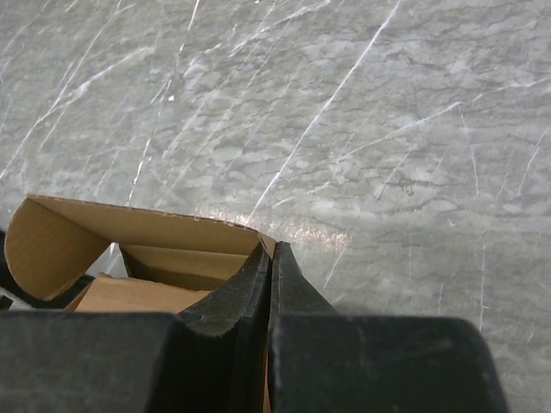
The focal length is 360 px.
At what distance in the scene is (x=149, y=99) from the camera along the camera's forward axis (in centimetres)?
35.1

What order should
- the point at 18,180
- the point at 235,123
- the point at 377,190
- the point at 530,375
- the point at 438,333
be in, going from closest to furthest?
the point at 438,333 < the point at 530,375 < the point at 377,190 < the point at 235,123 < the point at 18,180

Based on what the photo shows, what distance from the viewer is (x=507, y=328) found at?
0.662ft

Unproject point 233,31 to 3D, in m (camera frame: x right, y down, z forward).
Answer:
(-0.040, -0.164, 0.338)

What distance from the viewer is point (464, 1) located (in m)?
0.27

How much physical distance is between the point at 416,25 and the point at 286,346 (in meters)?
0.31

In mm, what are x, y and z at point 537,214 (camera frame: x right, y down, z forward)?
(158, 5, 212)

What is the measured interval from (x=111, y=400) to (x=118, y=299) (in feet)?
0.51

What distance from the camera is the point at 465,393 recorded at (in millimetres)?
29

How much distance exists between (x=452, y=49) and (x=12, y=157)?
0.44m

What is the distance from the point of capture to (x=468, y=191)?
0.751 feet

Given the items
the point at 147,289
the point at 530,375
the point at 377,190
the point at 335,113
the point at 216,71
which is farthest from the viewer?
the point at 216,71

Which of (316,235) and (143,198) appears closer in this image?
(316,235)

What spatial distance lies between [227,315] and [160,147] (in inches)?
11.02

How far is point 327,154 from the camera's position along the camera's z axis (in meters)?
0.27

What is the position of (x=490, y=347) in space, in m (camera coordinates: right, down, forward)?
(0.124, 0.081, 0.202)

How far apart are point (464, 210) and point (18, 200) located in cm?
41.3

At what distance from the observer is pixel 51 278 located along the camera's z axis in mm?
178

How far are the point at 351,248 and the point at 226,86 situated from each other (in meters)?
0.18

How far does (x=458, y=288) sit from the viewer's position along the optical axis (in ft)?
0.71

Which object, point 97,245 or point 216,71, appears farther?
point 216,71

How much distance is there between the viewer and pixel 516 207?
0.712 ft

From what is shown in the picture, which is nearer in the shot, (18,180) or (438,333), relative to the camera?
(438,333)
